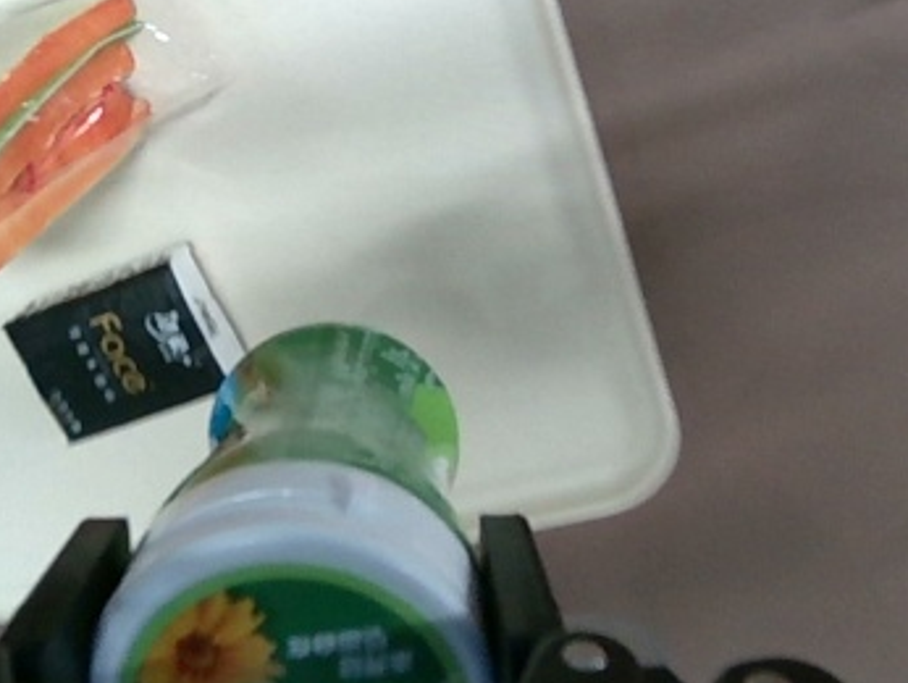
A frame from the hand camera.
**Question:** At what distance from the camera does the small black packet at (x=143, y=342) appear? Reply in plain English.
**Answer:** The depth of the small black packet at (x=143, y=342) is 0.363 metres.

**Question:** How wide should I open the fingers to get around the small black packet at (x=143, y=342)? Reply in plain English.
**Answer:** The span of the small black packet at (x=143, y=342) from edge to edge is 0.053 metres.

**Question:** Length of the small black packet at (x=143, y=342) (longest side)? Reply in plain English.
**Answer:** The real-world length of the small black packet at (x=143, y=342) comes to approximately 0.074 metres.

